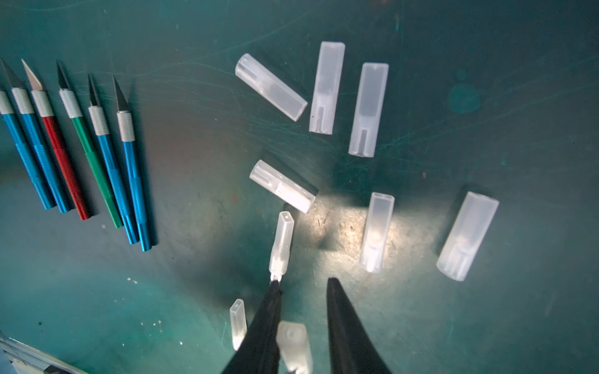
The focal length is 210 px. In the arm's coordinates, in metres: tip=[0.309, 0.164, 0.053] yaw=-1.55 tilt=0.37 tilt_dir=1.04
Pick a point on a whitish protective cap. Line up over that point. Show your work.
Whitish protective cap: pixel (479, 207)
Where the gripper would land: (322, 241)
Offset right in the picture ≈ 0.076 m
Offset up in the picture ≈ 0.035 m
Picture right, in the arm's axes = (cos(yaw), sin(yaw)) = (cos(-1.55), sin(-1.55)) = (0.021, -1.000)
Picture up, in the arm's axes = (-sin(yaw), cos(yaw)) = (1.000, 0.021)
Move = offset right · picture right + offset up · picture up = 0.076 · (0.021, -1.000) + 0.035 · (1.000, 0.021) = (0.037, -0.075) m
New position = tip + move = (0.309, 0.164) + (0.037, -0.075) = (0.346, 0.089) m
Distance to move = √(0.037² + (-0.075)²) = 0.084 m
Lined up already (within 0.02 m)? 0.084 ≥ 0.02, so no
